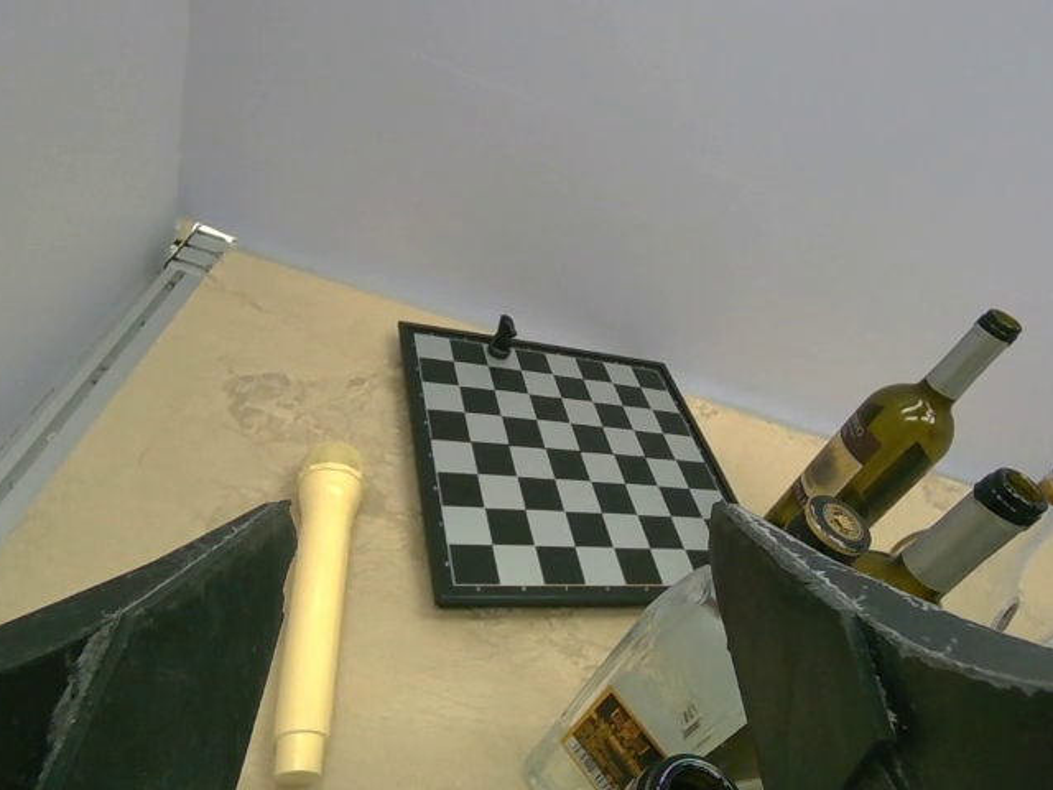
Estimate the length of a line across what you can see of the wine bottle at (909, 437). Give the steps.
Physical size ≈ 7.0 cm
Opposite edges: (868, 396), (933, 461)
Size in pixels = √((933 − 868)² + (461 − 396)²) = 92 px
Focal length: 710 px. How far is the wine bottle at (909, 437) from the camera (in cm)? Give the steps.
Distance = focal length × physical size / size in pixels = 710 × 7.0 / 92 = 54.0 cm
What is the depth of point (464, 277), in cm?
77.4
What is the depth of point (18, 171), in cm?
45.3
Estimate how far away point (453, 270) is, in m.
0.770
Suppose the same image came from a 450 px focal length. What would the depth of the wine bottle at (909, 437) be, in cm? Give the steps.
Distance = focal length × physical size / size in pixels = 450 × 7.0 / 92 = 34.2 cm
